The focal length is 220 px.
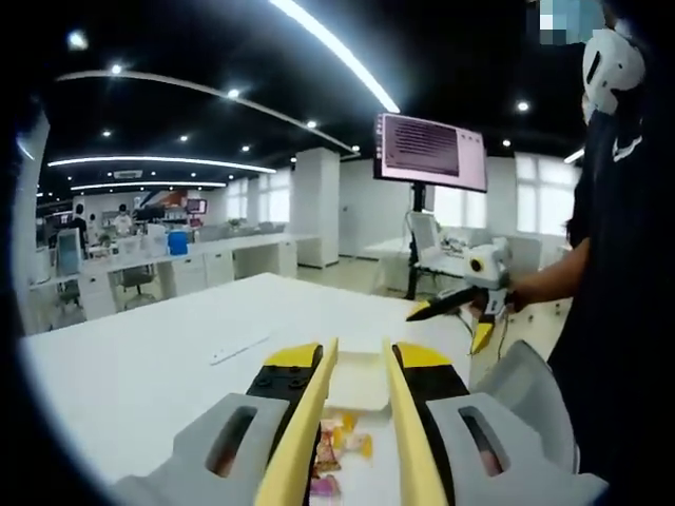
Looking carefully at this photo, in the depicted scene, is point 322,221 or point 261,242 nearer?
point 261,242

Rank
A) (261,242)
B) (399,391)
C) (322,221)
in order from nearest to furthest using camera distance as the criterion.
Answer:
(399,391) → (261,242) → (322,221)

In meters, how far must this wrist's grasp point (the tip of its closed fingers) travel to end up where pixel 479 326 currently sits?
0.264

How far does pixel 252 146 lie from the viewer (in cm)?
421.9

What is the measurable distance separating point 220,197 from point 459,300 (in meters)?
7.314

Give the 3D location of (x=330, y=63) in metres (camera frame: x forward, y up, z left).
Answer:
(1.954, 2.206, 0.286)

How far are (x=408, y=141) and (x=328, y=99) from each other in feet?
8.668

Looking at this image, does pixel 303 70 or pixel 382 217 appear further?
pixel 382 217

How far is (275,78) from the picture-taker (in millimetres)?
2124

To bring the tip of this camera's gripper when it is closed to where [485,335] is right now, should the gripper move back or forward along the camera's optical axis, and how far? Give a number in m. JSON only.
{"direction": "forward", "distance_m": 0.142}

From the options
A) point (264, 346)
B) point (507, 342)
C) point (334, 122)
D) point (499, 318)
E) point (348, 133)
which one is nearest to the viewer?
point (499, 318)

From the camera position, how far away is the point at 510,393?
27.0 cm

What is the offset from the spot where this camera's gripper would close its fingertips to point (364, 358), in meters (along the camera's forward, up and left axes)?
(0.388, -0.224, -0.027)

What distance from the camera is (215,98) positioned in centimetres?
219.4

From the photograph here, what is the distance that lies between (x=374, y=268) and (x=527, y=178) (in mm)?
3975

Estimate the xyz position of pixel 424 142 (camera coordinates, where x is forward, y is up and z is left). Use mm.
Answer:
(934, 505, -330)

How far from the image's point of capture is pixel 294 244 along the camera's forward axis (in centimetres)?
346.5

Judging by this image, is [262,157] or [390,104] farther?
[262,157]

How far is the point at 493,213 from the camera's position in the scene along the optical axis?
4049mm

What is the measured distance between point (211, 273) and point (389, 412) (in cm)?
246.8

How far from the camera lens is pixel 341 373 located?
47.8 centimetres

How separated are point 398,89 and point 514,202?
10.943ft

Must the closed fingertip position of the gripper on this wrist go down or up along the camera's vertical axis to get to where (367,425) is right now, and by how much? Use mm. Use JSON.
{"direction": "down", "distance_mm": 276}

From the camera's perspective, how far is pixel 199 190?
218.10 inches

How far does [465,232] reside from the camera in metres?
4.031

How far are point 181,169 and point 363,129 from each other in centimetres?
514.7

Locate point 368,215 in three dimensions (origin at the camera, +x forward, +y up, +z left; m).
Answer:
(5.013, 0.772, -0.314)
